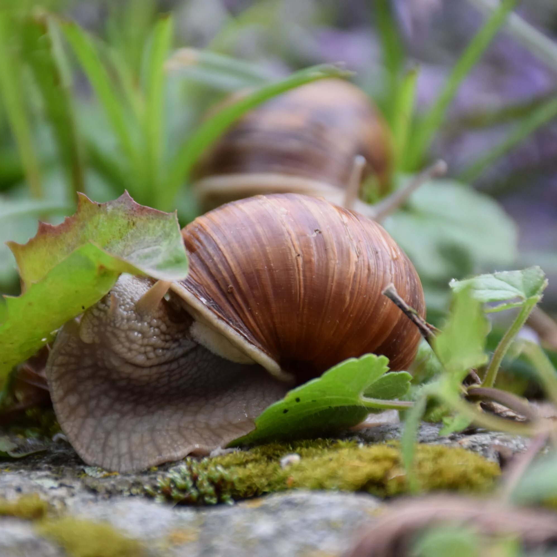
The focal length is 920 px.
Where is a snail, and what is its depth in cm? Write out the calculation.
Pixel: (230, 330)
Opposite edges: (60, 421), (394, 244)
Span in the image = sqrt((394 - 60)^2 + (421 - 244)^2) = 378 px
True span ≈ 6.0 cm
Distance = focal length * true span / span in the image = 920 * 6.0 / 378 = 14.6 cm
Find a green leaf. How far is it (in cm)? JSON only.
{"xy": [79, 272], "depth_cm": 12.9}
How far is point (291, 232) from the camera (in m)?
0.14
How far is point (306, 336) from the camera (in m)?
0.14
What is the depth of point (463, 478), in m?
0.12
